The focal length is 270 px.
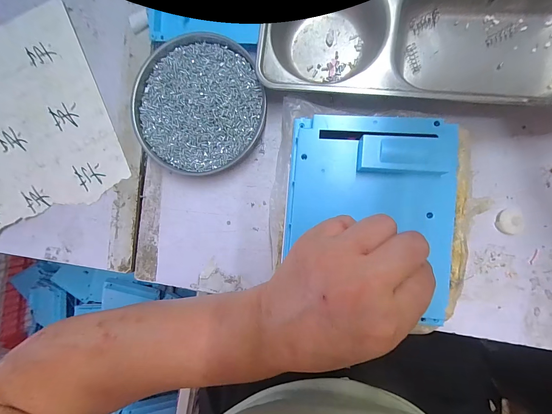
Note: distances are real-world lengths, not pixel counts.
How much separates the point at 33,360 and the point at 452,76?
0.412 meters

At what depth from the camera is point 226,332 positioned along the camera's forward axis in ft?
0.583

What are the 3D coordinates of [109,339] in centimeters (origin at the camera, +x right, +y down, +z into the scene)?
(-12.0, 9.5, 19.3)

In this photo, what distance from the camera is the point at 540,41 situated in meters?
0.235

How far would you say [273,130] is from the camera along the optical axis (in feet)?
0.911

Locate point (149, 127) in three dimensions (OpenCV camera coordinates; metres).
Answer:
(-0.130, -0.082, 0.276)

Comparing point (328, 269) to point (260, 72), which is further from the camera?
point (260, 72)

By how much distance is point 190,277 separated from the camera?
0.292 m

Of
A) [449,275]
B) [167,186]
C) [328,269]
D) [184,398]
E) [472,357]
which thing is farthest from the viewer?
[184,398]

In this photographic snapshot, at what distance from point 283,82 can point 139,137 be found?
156mm

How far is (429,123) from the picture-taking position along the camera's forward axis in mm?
202

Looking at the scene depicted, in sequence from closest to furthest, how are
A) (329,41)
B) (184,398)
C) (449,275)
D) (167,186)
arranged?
(449,275) → (329,41) → (167,186) → (184,398)

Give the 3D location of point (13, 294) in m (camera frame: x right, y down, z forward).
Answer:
(-0.914, 0.304, 0.933)

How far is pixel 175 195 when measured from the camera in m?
0.292

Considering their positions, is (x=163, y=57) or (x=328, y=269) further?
(x=163, y=57)

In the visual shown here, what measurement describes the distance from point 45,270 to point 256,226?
3.150 feet

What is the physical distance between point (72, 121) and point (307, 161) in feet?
0.896

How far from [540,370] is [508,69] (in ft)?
3.012

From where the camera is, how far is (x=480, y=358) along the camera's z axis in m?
0.340

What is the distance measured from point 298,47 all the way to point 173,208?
8.31 inches

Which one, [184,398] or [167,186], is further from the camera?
[184,398]

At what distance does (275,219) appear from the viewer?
0.241 m

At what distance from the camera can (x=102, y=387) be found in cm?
18.2
